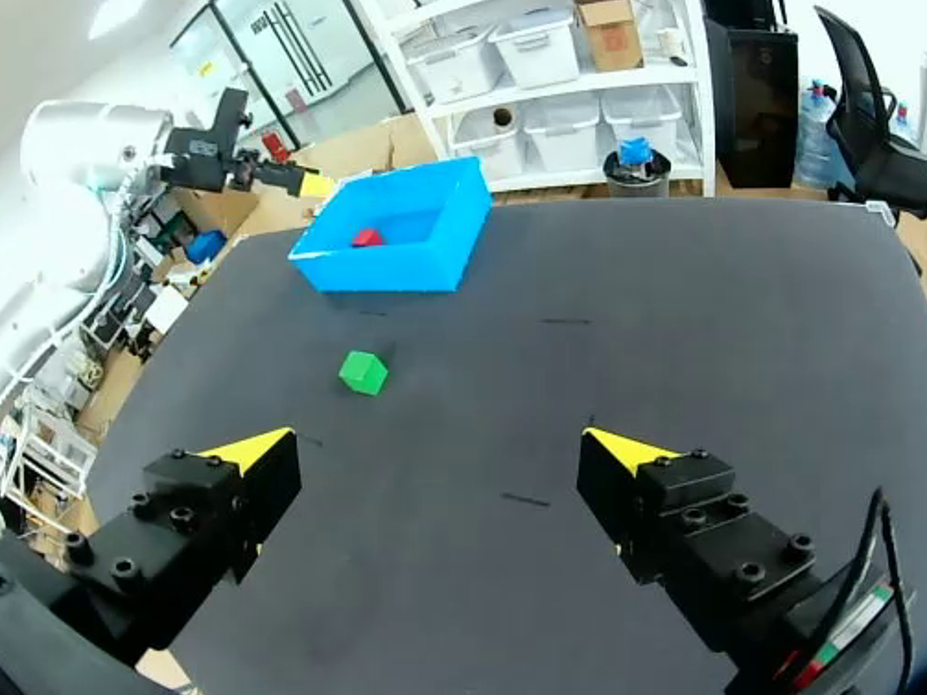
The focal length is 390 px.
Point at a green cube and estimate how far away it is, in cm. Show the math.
Pixel: (363, 371)
Endpoints: (345, 363), (384, 383)
Apparent span = √((384 - 345)² + (383 - 363)²) = 44 px
Physical span ≈ 4.3 cm
Depth = focal length · physical span / apparent span = 390 · 4.3 / 44 = 38.1 cm
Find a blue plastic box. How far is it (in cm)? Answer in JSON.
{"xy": [413, 200], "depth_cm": 54.2}
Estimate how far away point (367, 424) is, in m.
0.343
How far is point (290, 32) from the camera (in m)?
2.902
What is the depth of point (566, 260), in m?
0.389
